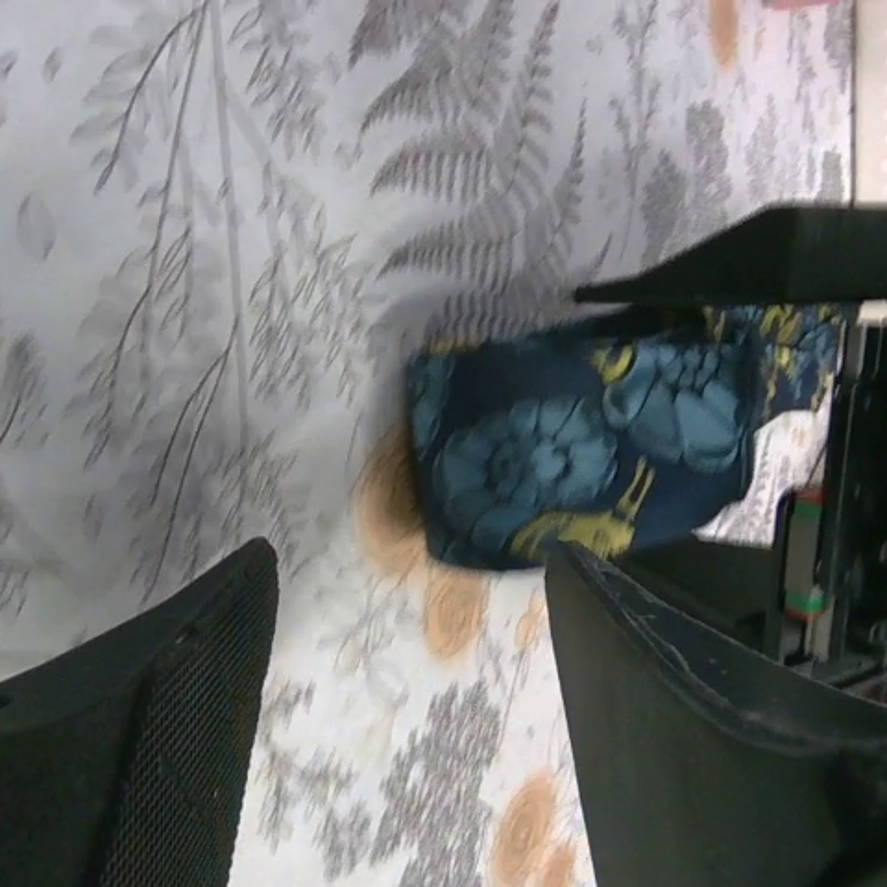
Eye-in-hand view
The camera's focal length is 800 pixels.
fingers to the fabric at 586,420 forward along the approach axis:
31 mm
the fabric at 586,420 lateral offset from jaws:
right 36 mm
